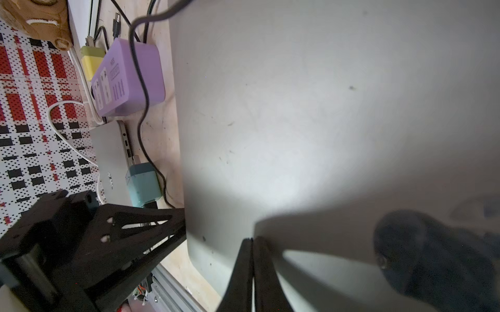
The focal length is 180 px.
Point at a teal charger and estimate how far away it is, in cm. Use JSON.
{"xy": [143, 185], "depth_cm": 21.3}
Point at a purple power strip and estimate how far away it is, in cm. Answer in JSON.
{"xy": [118, 94], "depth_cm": 17.1}
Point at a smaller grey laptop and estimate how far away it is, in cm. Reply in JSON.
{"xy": [110, 139], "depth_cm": 31.2}
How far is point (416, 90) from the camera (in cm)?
4.7
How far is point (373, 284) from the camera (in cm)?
6.4
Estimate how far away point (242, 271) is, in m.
0.073
